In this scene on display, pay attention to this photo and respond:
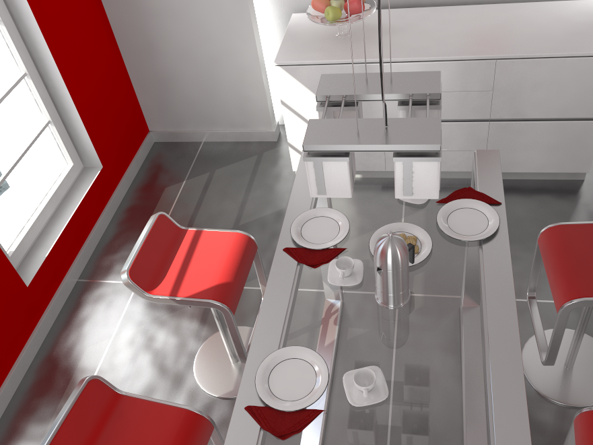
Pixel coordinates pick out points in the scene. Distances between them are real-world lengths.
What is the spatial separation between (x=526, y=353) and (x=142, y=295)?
178 centimetres

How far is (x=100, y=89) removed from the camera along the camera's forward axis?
3815 millimetres

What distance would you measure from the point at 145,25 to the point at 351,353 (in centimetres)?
291

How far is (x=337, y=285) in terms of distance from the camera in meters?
1.95

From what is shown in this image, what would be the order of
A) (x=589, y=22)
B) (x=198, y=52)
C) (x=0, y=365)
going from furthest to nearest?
(x=198, y=52) > (x=589, y=22) > (x=0, y=365)

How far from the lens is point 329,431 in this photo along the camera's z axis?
1598 millimetres

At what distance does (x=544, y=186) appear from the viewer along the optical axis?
361cm

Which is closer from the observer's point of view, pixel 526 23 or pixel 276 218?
pixel 526 23

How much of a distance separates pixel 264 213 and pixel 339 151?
2482 mm

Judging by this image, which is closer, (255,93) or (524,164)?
(524,164)

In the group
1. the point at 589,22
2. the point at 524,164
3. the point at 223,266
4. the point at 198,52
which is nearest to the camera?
the point at 223,266

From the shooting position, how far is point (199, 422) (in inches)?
78.2

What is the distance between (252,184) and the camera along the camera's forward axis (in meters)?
4.00

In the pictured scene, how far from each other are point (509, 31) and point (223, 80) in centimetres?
184

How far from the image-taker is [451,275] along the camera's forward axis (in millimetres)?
1930

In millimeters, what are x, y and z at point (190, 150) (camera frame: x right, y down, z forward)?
(-777, -526, 4385)

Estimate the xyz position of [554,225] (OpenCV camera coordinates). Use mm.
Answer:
(1042, 11, 2384)

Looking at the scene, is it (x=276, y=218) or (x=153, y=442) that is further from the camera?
(x=276, y=218)

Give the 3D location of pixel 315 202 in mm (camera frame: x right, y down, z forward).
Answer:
(72, -77, 2277)

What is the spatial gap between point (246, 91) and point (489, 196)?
7.64 feet

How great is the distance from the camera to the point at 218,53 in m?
3.92

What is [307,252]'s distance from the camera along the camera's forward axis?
209 centimetres

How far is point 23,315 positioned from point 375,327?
2120 mm
